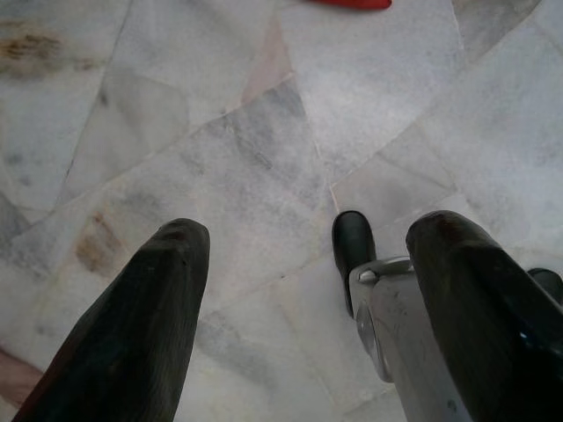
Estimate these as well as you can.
Prompt: distance camera the spot at pixel (183,265)
Reply in plain English.
Response: Somewhere near 7.6 centimetres.

Prompt: distance camera the spot at pixel (528,65)
Reply in plain English.
Response: Somewhere near 58.9 centimetres.

Prompt: distance camera the spot at pixel (381,217)
Reply in plain English.
Response: Somewhere near 61.5 centimetres.

Prompt: distance camera the spot at pixel (544,192)
Reply in plain English.
Response: Somewhere near 58.9 centimetres.

Prompt: distance camera the spot at pixel (372,233)
Reply in plain English.
Response: Somewhere near 61.7 centimetres.

